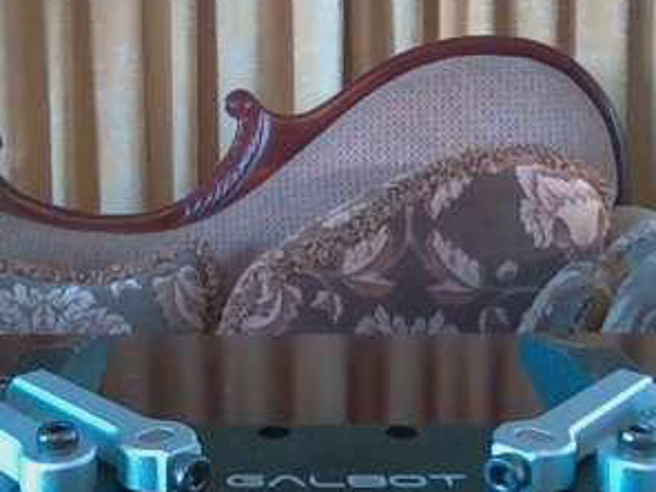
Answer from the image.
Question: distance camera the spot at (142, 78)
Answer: Around 2.31 meters.

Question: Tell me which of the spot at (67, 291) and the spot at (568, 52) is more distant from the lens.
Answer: The spot at (568, 52).

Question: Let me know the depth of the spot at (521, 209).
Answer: Around 1.57 meters.

